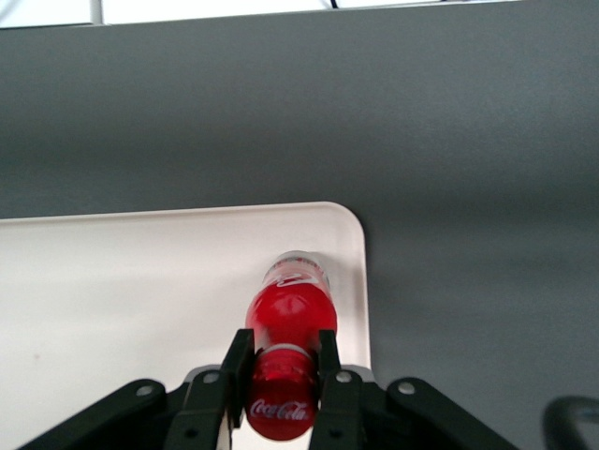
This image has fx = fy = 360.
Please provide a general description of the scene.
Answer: The image shows a pale, round-cornered tray on a plain grey surface, with a red Coca-Cola bottle positioned between two black gripper fingers at the bottom. A bright white area is visible along the top edge, and part of a dark, curved object appears at the lower right.
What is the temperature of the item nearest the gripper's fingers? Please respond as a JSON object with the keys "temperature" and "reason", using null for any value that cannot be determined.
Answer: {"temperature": null, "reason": "The temperature cannot be determined from a photograph."}
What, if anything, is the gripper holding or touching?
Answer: A red Coca-Cola bottle.
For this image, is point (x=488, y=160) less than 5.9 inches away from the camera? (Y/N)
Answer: N
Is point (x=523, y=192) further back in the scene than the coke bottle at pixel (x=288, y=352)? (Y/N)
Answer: Y
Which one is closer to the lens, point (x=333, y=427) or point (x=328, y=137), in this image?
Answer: point (x=333, y=427)
